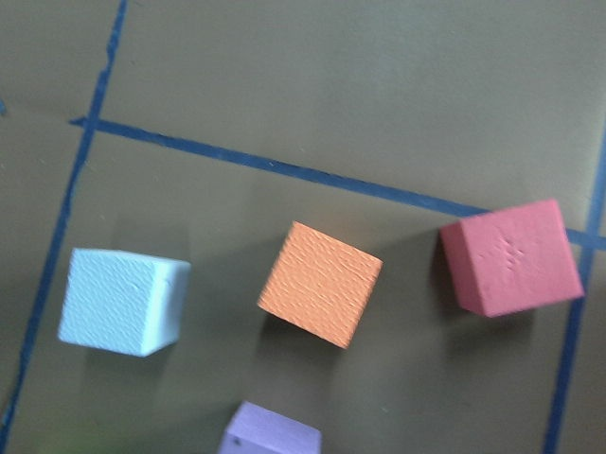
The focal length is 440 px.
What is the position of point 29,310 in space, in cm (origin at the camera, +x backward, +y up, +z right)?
(-35.0, -6.8, -22.0)

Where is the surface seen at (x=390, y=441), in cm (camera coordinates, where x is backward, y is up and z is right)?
(-32.0, -15.8, 6.3)

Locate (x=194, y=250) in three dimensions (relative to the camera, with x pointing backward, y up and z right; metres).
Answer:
(-0.344, -0.019, -0.086)

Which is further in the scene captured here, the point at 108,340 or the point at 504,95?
the point at 504,95

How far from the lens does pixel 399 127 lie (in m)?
0.340

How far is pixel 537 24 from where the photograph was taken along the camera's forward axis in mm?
338

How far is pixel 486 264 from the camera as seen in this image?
0.272m

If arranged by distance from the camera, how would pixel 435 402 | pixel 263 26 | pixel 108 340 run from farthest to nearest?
pixel 263 26
pixel 435 402
pixel 108 340

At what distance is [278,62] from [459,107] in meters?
0.146

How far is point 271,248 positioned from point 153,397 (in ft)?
0.478

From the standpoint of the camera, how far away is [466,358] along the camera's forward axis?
0.321 m

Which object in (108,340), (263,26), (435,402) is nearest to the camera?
(108,340)

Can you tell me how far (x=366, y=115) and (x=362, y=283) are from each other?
14.0 centimetres

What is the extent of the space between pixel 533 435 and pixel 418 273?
14.0 cm

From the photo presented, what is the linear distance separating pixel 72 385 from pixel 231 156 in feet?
0.717

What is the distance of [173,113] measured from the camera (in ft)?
1.163

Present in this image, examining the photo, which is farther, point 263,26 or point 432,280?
point 263,26

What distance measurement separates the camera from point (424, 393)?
32.1cm

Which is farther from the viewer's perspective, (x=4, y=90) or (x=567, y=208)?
(x=4, y=90)

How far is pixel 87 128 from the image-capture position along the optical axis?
14.13 inches

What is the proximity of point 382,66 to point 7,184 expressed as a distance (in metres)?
0.320

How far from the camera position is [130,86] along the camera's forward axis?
0.359 metres

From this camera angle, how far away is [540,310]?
321 mm
